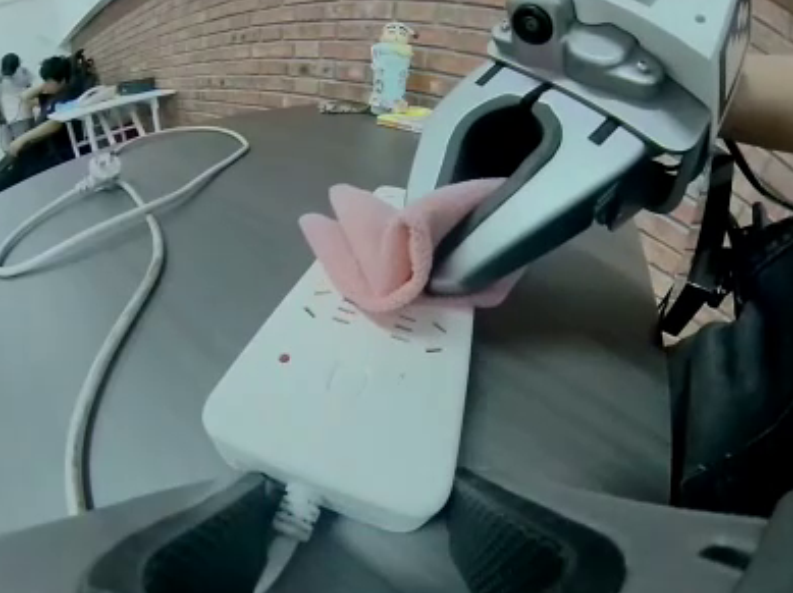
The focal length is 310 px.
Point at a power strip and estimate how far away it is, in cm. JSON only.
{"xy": [341, 402], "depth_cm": 10.1}
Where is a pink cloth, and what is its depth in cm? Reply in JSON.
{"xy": [394, 235], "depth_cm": 10.0}
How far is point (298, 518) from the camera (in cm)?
9.6
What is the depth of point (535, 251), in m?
0.11
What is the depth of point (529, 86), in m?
0.10
